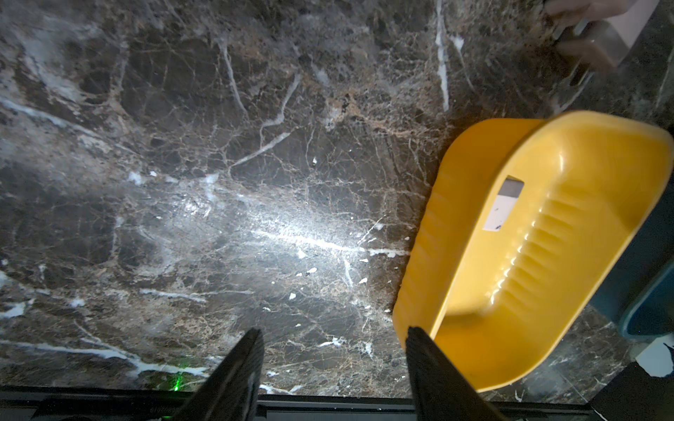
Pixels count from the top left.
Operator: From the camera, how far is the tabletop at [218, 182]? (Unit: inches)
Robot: 6.4 in.
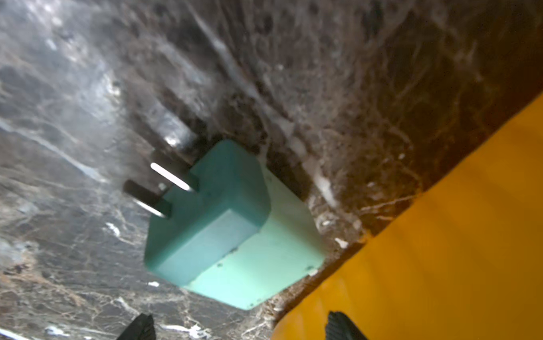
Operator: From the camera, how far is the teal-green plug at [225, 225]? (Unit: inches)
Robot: 2.7 in.
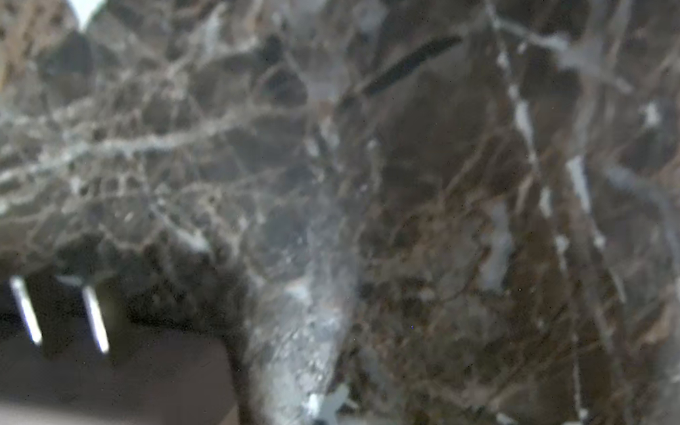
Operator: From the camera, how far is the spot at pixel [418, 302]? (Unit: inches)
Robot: 3.2 in.
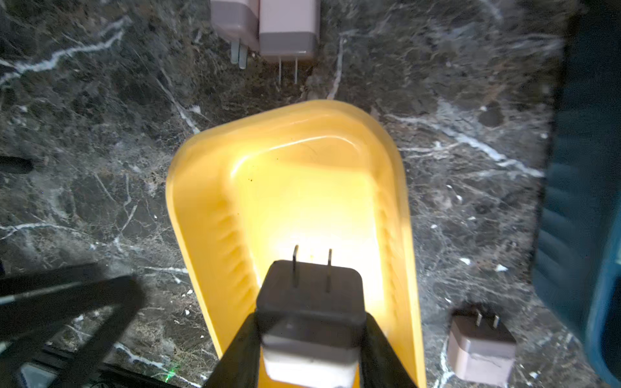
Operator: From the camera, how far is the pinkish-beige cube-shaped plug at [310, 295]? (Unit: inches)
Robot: 3.1 in.
